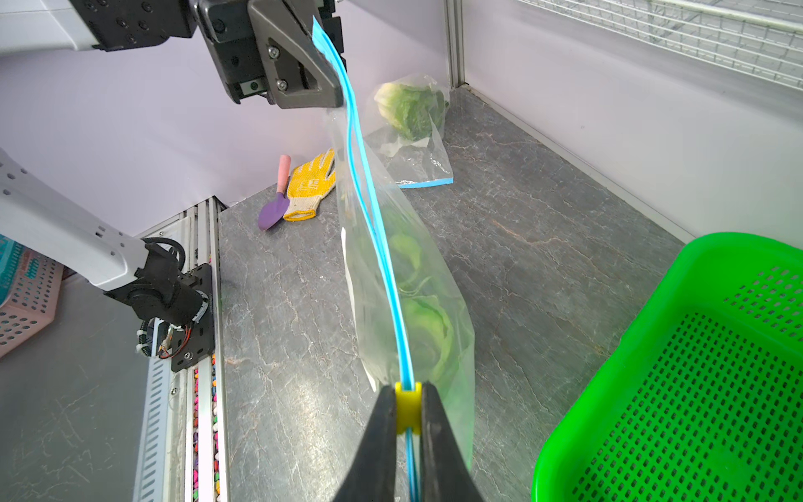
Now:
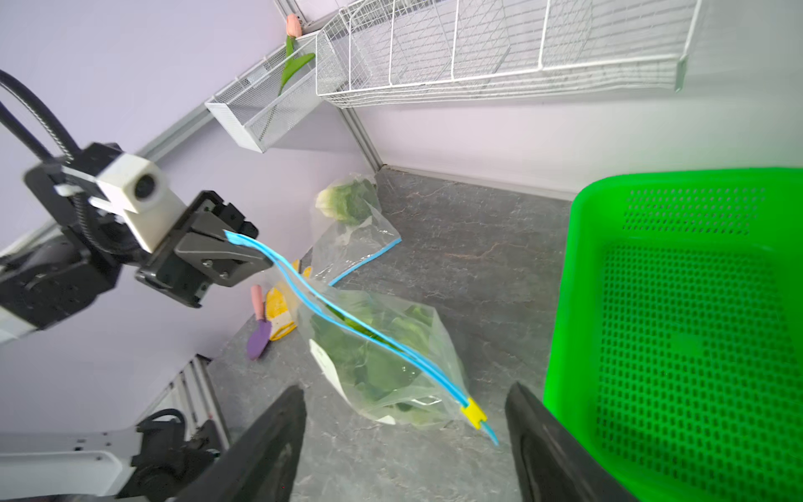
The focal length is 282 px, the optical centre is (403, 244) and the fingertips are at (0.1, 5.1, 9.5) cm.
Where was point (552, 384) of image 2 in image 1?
[566, 431]
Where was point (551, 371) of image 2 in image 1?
[570, 418]
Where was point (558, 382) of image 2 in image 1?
[573, 433]
